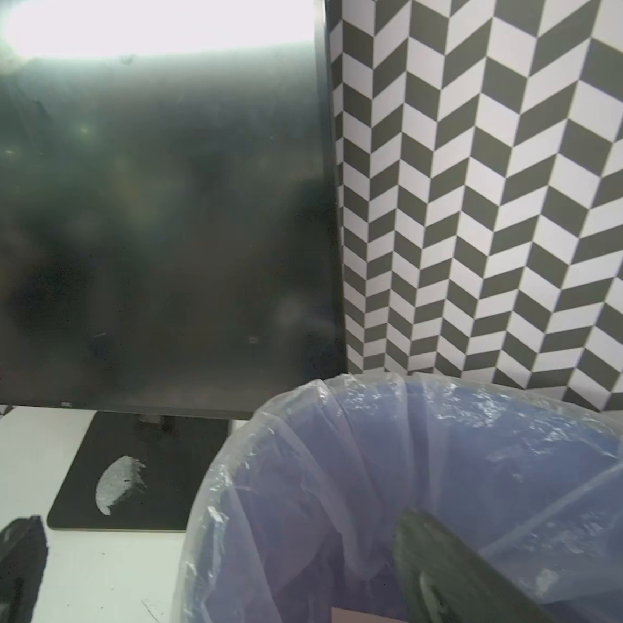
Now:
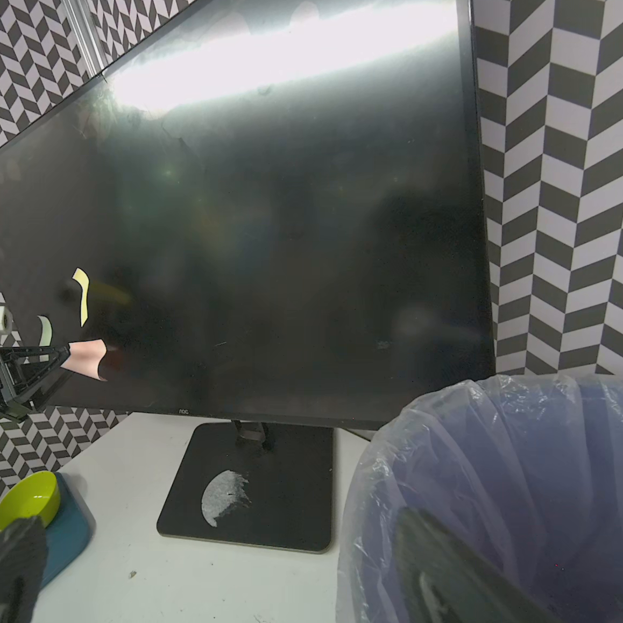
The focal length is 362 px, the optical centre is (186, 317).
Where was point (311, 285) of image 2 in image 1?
[184, 279]
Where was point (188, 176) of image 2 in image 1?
[52, 148]
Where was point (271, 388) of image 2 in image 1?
[150, 381]
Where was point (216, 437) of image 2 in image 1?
[115, 421]
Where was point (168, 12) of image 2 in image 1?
out of view
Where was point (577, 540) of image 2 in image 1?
[401, 515]
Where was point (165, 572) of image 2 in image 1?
[51, 567]
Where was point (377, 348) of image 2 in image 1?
[246, 343]
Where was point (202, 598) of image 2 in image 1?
[87, 589]
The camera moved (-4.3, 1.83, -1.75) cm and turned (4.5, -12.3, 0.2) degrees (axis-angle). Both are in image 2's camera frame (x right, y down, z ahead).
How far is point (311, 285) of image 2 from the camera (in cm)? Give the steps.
Same point in image 1: (184, 279)
Lens distortion: small
With the camera's turn undone = (184, 279) rotated by (-4.5, 12.3, -0.2) degrees = (263, 307)
Parallax in x = 263 − 311 = -48 px
Pixels from centre = 263 − 186 = 77 px
Depth = (focal length × move right − pixels from centre × move ahead) ÷ parallax = (362 × (-4.3) − 77 × (-1.75)) ÷ (-48) = (-1556.6 − (-134.75)) ÷ (-48) = -1421.85 ÷ (-48) = 29.6 cm
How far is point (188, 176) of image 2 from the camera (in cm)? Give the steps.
Same point in image 1: (52, 148)
Lens distortion: small, but non-square pixels can throw off triangulation
Estimated depth ≈ 31.5 cm
